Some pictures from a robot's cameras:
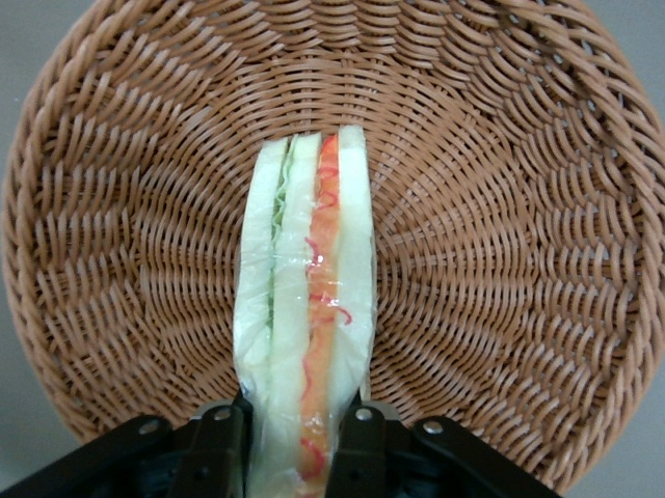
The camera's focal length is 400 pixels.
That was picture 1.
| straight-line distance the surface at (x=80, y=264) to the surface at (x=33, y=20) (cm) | 13.2 |
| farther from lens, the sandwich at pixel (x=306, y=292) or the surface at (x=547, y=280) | surface at (x=547, y=280) |
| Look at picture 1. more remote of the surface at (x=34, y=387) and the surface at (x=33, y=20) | surface at (x=34, y=387) |
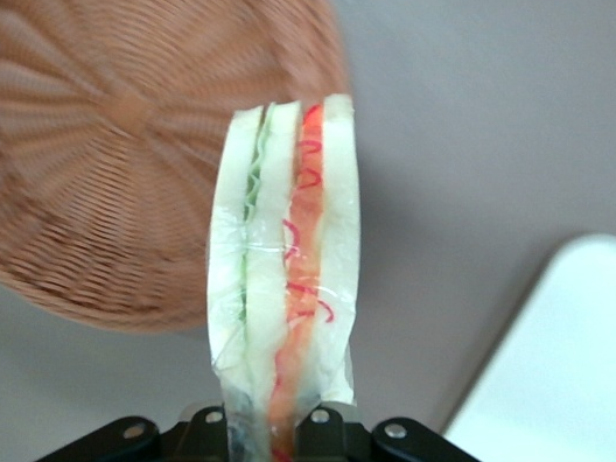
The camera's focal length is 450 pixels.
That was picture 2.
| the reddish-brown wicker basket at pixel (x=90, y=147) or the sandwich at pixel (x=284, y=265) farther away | reddish-brown wicker basket |
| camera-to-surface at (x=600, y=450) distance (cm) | 36.6 |
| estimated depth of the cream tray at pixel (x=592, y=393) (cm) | 35.2 |
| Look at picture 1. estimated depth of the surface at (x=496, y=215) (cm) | 20.2 |
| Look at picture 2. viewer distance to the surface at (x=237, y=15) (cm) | 28.8 |
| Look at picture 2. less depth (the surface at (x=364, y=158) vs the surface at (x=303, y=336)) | surface at (x=303, y=336) |
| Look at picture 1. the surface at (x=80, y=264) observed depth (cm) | 20.3 |
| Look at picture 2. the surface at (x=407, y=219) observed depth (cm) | 32.9 |
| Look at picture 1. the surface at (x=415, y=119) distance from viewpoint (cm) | 19.6 |
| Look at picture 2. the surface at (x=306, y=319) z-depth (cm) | 13.0 |
